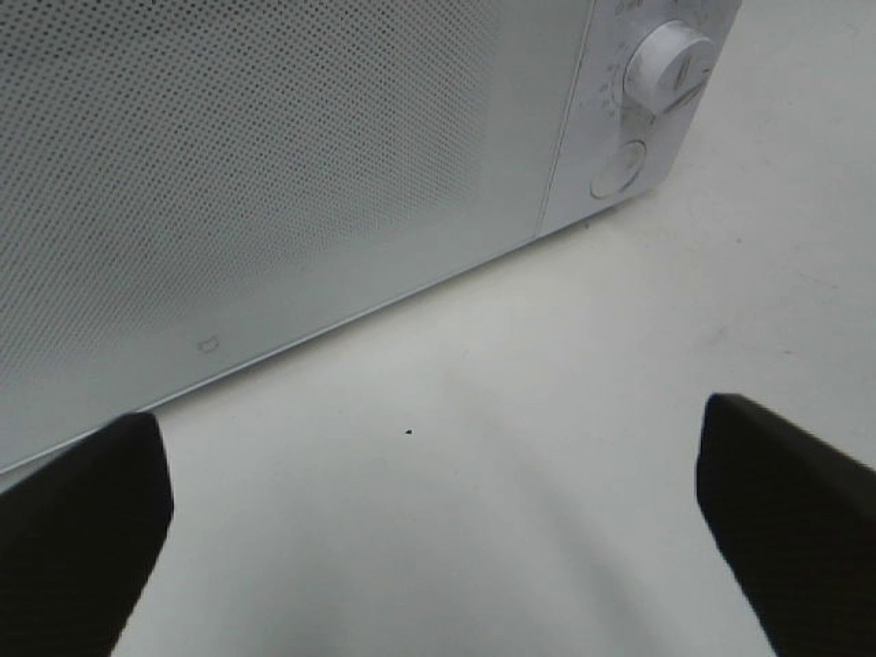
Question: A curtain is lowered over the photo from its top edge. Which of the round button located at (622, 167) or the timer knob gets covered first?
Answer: the timer knob

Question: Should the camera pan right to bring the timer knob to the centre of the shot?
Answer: yes

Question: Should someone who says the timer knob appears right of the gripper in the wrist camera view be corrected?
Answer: no

